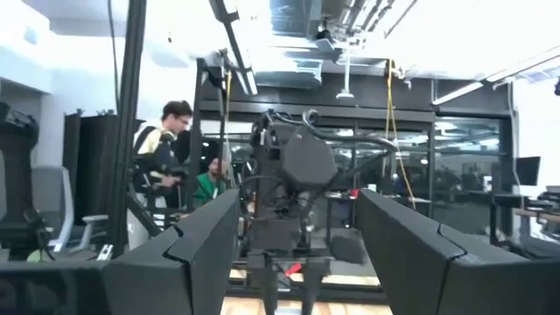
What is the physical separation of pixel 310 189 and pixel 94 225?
2.605 meters

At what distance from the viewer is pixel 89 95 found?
3.668 m

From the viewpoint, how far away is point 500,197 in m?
3.668

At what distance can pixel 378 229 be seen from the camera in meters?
0.090

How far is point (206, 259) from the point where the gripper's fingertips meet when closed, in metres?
0.050

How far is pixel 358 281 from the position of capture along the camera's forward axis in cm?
81.0

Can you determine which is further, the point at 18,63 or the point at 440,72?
the point at 440,72

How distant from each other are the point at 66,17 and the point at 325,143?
4.646 meters

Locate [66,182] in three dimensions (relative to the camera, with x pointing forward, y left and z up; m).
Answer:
(2.123, 1.602, -0.200)

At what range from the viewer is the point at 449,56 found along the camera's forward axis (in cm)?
411.1

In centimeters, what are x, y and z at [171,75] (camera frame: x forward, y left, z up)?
(380.9, 143.0, 108.0)

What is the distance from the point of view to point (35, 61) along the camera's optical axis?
365.6 centimetres

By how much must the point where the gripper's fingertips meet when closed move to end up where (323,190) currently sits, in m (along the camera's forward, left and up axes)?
(0.215, -0.041, -0.021)

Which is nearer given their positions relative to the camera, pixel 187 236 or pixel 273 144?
pixel 187 236

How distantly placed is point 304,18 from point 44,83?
3.509m

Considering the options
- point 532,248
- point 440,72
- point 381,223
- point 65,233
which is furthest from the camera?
point 440,72

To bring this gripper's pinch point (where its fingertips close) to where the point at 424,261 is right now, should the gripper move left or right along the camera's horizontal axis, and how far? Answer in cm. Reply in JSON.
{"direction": "right", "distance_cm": 2.5}

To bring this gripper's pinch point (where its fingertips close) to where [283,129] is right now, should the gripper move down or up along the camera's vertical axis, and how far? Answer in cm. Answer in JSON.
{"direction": "up", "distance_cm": 5.8}

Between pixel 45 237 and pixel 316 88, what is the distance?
4548 millimetres

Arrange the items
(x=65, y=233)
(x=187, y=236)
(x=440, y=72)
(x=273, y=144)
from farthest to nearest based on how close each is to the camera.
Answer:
(x=440, y=72), (x=65, y=233), (x=273, y=144), (x=187, y=236)

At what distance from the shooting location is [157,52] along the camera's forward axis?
12.002 feet

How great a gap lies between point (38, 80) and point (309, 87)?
3.832 meters

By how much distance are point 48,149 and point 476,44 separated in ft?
19.026

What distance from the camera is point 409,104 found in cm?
480.8

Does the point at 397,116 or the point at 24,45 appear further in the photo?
the point at 397,116

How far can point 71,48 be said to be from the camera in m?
3.727

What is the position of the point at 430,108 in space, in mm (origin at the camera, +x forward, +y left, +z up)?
(4780, -2582, 811)
